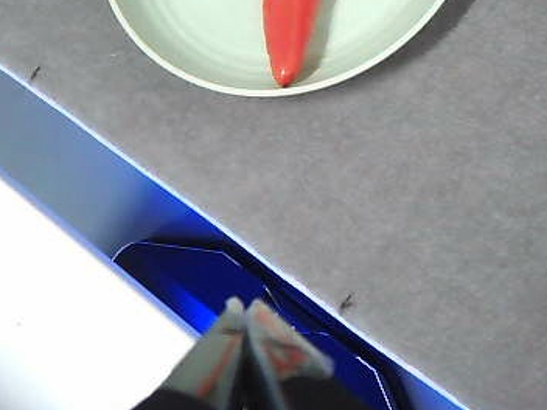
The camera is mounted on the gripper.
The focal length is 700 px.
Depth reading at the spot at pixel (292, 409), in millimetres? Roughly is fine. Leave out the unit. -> 92
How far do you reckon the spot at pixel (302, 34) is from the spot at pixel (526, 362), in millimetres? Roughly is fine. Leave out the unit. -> 183
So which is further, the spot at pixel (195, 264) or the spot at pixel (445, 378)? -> spot at pixel (195, 264)
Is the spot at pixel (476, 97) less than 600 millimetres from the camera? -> yes
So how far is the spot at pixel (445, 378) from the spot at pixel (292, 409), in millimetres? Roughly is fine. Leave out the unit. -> 251
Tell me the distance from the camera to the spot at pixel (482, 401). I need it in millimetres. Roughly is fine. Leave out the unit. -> 321
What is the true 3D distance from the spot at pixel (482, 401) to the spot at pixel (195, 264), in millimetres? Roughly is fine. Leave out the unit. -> 718
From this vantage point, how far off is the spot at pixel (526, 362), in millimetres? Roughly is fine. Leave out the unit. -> 320
